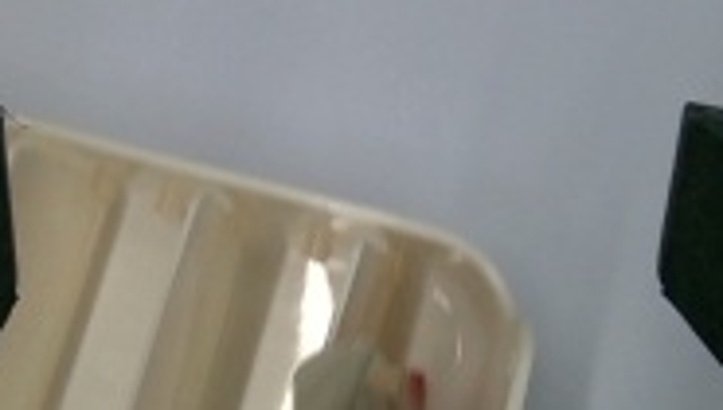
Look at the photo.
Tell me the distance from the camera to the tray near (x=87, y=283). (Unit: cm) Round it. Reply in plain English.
That's 28 cm.
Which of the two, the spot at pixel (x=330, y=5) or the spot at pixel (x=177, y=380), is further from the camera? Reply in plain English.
the spot at pixel (x=330, y=5)
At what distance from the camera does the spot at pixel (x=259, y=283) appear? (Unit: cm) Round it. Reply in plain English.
It's roughly 27 cm from the lens.
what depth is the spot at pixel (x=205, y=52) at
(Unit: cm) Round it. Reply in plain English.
That's 29 cm.
